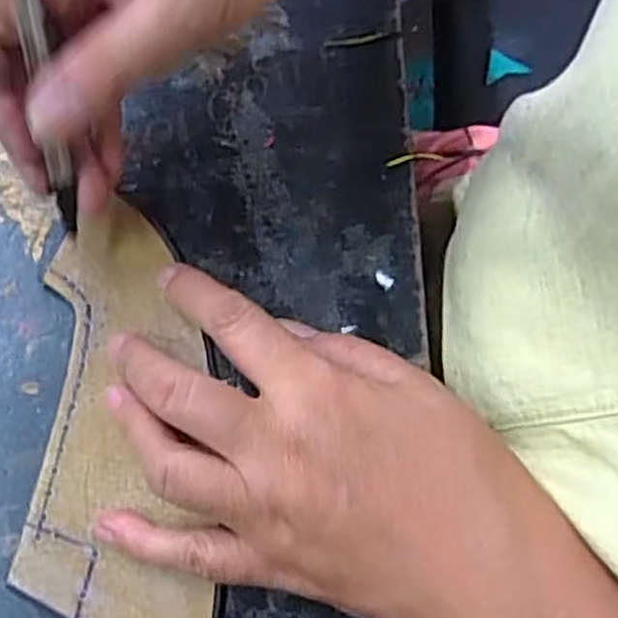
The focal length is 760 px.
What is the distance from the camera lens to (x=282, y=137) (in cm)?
33.0

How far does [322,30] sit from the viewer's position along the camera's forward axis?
1.151 feet

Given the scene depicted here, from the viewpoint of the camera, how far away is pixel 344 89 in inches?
13.53

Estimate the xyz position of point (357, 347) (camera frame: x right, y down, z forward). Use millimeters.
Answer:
(15, 14, 276)

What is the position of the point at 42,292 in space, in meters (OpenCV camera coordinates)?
(-0.106, -0.006, 0.292)

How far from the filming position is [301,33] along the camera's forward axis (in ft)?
1.14

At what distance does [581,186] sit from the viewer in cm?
24.4

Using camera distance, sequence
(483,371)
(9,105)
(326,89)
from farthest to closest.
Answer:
(326,89) > (483,371) > (9,105)

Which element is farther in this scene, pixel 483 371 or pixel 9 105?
pixel 483 371

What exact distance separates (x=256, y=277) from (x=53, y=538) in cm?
12.6

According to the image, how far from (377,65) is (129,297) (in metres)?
0.15

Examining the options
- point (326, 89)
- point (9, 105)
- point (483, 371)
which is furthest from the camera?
point (326, 89)

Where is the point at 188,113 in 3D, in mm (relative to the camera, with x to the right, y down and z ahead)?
(-53, -84, 327)

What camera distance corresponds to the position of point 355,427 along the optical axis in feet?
0.79

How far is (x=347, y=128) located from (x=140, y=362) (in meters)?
0.14

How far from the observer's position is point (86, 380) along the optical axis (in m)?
0.28

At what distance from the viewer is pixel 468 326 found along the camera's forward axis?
310 mm

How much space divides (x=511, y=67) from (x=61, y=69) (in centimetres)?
48.0

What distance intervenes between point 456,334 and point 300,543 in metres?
0.12

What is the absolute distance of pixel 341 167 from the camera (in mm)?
329

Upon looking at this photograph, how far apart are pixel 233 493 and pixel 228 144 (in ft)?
0.51

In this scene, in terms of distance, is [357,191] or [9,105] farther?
[357,191]
